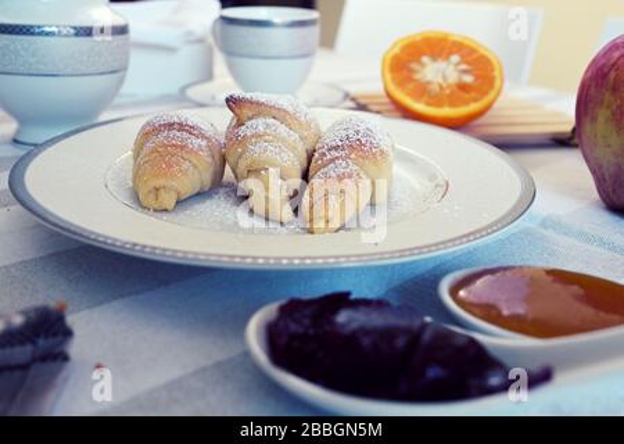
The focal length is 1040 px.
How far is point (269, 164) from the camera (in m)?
0.533
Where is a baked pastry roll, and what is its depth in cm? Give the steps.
Pixel: (269, 150)
Endpoints: (265, 95), (276, 219)
Size in the image = √((276 − 265)² + (219 − 95)²) = 124 px
Physical size ≈ 6.5 cm
Distance from the camera = focal length × physical size ÷ size in the image = 1040 × 6.5 ÷ 124 = 54.5 cm
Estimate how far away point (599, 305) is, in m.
0.453
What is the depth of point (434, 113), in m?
0.684
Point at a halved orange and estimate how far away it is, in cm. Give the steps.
Pixel: (441, 78)
Endpoints: (382, 68), (501, 88)
Size in the image = √((501 − 382)² + (88 − 68)²) = 121 px
Physical size ≈ 8.3 cm
Distance from the camera = focal length × physical size ÷ size in the image = 1040 × 8.3 ÷ 121 = 71.3 cm
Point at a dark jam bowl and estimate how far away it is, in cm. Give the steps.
Pixel: (343, 397)
Endpoints: (248, 350), (506, 403)
Size in the image = √((506 − 248)² + (403 − 350)²) = 263 px
Physical size ≈ 10.0 cm
Distance from the camera = focal length × physical size ÷ size in the image = 1040 × 10.0 ÷ 263 = 39.5 cm
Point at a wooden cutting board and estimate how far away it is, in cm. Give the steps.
Pixel: (495, 121)
Endpoints: (354, 101), (570, 129)
Size in the image = √((570 − 354)² + (129 − 101)²) = 218 px
Physical size ≈ 14.6 cm
Distance from the camera = focal length × physical size ÷ size in the image = 1040 × 14.6 ÷ 218 = 69.7 cm
